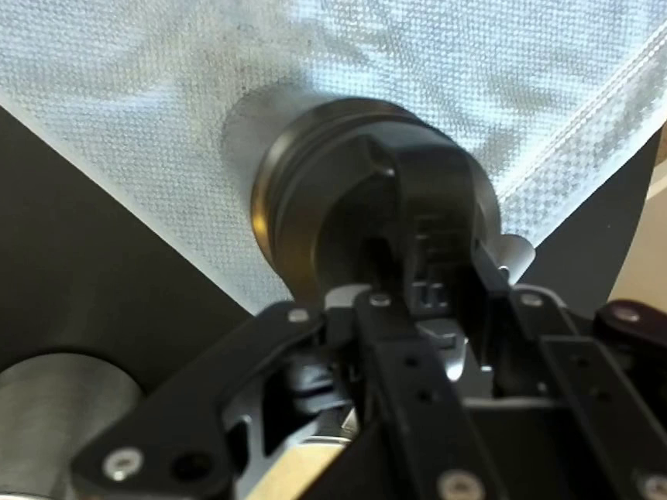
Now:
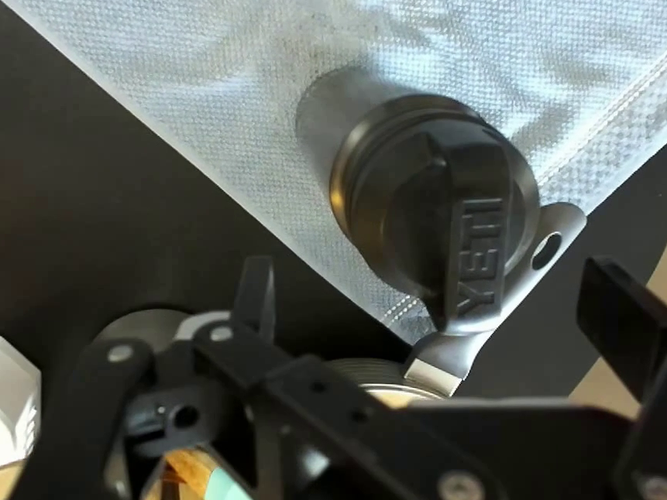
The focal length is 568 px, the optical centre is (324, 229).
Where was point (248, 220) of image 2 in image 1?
[167, 251]
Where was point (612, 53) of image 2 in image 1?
[558, 77]
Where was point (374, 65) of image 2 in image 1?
[307, 82]
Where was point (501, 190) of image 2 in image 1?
moved
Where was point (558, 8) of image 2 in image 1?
[502, 28]
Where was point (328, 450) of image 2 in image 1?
on the gripper
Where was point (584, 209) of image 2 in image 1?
[532, 241]
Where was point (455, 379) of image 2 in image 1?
hidden
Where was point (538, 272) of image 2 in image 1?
hidden
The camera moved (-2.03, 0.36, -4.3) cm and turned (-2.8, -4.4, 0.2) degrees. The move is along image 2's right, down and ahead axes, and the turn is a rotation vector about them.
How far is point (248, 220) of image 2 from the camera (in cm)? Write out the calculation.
Same point in image 1: (167, 251)
Lens distortion: small
Without the rotation = (167, 251) rotated by (2.8, 4.4, -0.2) degrees = (213, 224)
Shift in x = 213 − 248 = -35 px
Pixels from centre = 213 − 324 = -111 px
Depth = (focal length × move right − pixels from centre × move ahead) ÷ shift = (568 × (-2.03) − (-111) × (-4.3)) ÷ (-35) = (-1153.04 − 477.3) ÷ (-35) = -1630.34 ÷ (-35) = 46.6 cm
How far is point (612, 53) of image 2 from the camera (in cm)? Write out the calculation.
Same point in image 1: (558, 77)
Lens distortion: small
Without the rotation = (558, 77) rotated by (2.8, 4.4, -0.2) degrees = (614, 40)
Shift in y = 40 − 53 = -13 px
Pixels from centre = 40 − 229 = -189 px
Depth = (focal length × move down − pixels from centre × move ahead) ÷ shift = (568 × 0.36 − (-189) × (-4.3)) ÷ (-13) = (204.48 − 812.7) ÷ (-13) = -608.22 ÷ (-13) = 46.8 cm
